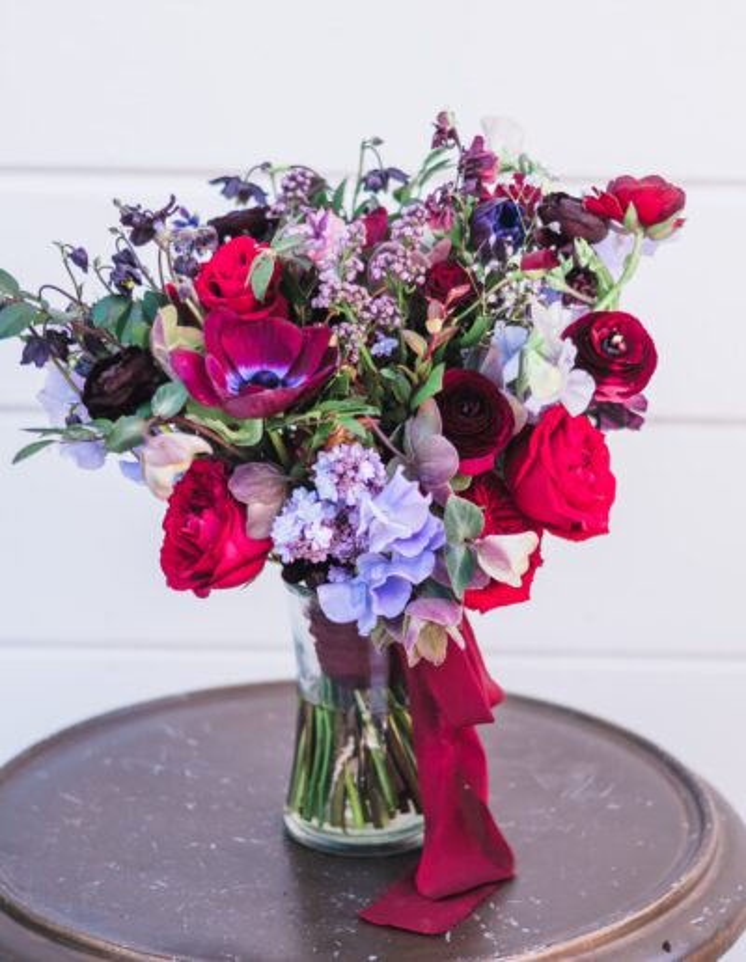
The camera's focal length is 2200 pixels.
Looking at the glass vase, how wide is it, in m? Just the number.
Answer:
0.08
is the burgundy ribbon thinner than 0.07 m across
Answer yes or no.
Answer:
Yes.
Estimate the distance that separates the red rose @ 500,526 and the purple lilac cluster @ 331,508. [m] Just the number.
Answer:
0.10
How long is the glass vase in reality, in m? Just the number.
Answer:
0.17
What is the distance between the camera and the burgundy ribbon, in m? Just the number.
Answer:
1.37
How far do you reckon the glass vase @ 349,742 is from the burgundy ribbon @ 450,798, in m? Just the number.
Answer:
0.08
